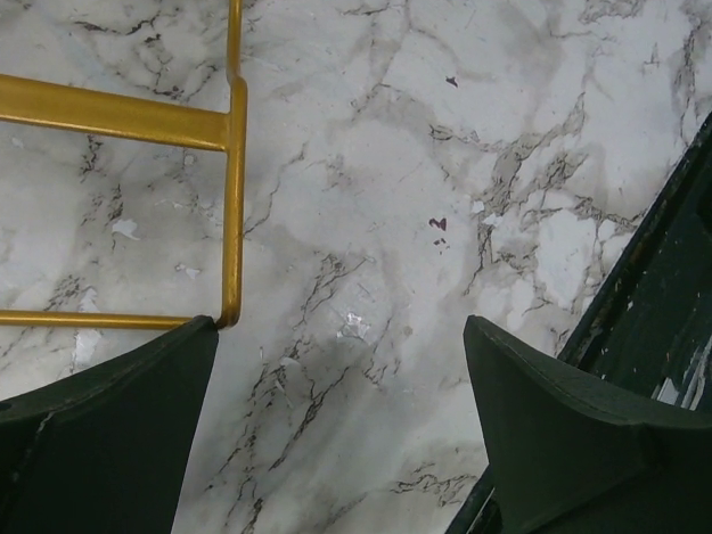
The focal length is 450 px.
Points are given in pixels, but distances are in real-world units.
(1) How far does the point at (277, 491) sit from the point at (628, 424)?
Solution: ~13.7cm
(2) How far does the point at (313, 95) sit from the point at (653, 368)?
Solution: ~23.8cm
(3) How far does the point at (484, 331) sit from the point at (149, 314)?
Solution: ~11.4cm
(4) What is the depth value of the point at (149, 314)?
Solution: ~15.8cm
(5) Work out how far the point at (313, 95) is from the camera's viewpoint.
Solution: ~19.9cm
